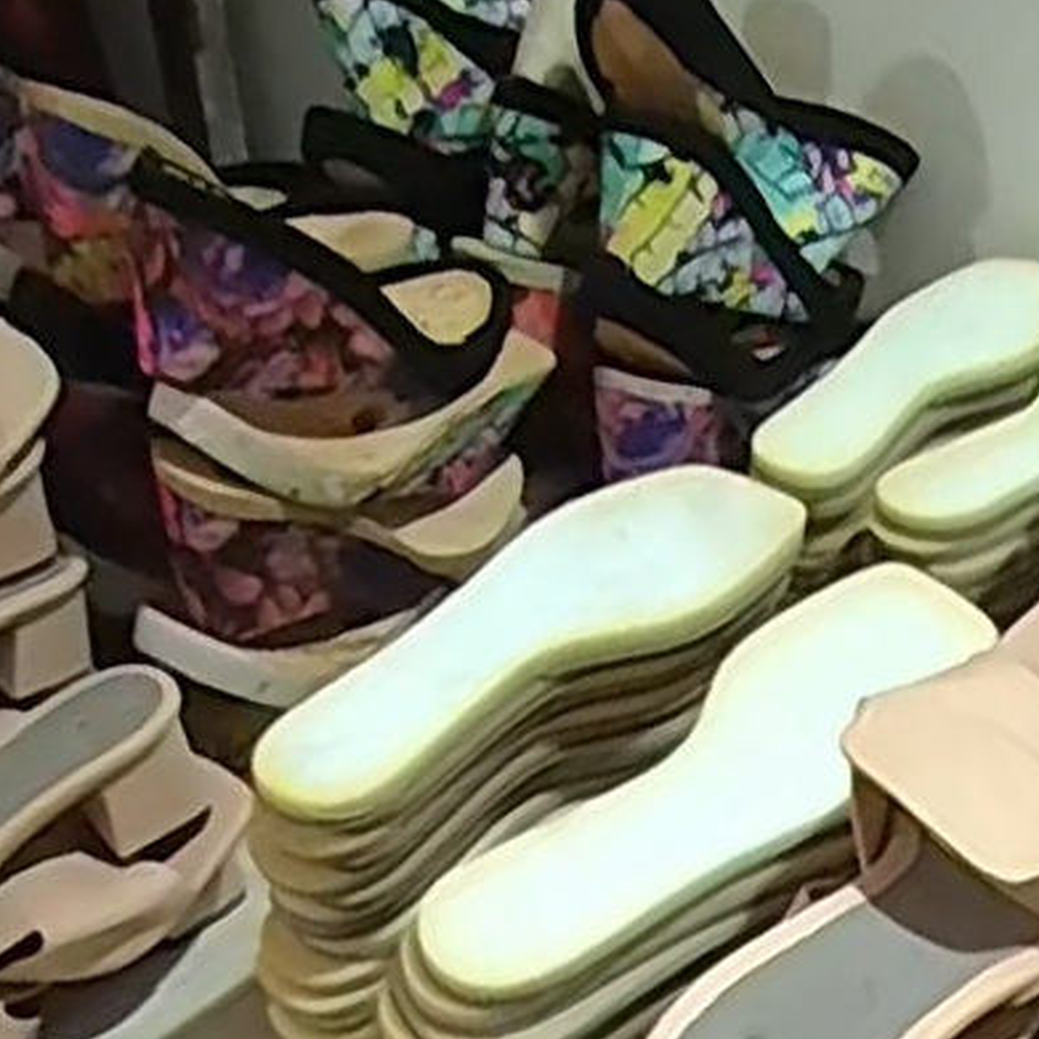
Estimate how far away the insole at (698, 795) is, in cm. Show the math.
Edge pixels: (457, 996), (962, 601)
Real size ≈ 21.7 cm
Apparent size = √((962 − 457)² + (996 − 601)²) = 641 px
Focal length ≈ 1630 px
Distance = focal length × real size ÷ apparent size = 1630 × 21.7 ÷ 641 = 55.2 cm
